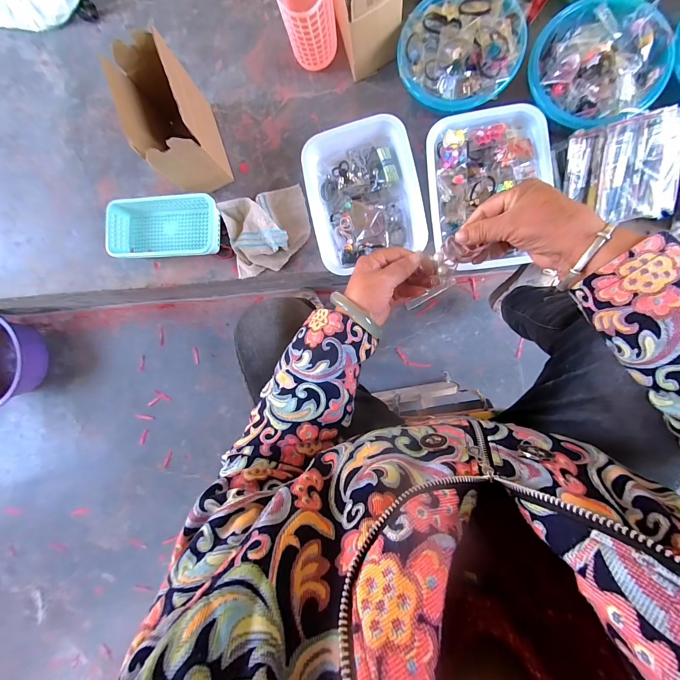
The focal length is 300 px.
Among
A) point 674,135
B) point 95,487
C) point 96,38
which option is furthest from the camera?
point 95,487

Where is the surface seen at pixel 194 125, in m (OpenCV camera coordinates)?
(-0.273, -0.401, 0.556)

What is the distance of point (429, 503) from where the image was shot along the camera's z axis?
6.32 inches

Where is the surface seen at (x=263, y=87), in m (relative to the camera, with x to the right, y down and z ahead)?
(-0.177, -0.583, 0.686)

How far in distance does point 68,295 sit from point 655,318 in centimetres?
106.9

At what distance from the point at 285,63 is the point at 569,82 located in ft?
1.90

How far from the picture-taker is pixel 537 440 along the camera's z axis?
0.831 feet

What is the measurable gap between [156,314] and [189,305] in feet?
0.39

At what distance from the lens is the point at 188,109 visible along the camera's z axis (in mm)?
545

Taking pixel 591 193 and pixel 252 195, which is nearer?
pixel 591 193

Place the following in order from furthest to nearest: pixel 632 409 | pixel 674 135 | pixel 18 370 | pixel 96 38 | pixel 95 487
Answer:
pixel 95 487
pixel 18 370
pixel 96 38
pixel 674 135
pixel 632 409

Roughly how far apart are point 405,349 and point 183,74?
759 millimetres

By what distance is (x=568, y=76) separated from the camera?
1.708 feet

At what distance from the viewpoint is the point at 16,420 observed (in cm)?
100.7

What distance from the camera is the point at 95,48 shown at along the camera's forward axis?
726 mm

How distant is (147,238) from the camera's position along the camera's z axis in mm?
714

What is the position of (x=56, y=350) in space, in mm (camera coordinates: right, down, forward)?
(-890, 34, 931)

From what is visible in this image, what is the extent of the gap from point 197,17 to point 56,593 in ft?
5.84

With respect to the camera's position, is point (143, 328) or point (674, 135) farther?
point (143, 328)

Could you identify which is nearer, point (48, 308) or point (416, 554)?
point (416, 554)

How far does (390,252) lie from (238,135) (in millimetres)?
593

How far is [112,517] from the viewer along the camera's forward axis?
94.9 cm

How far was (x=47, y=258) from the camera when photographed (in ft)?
2.52
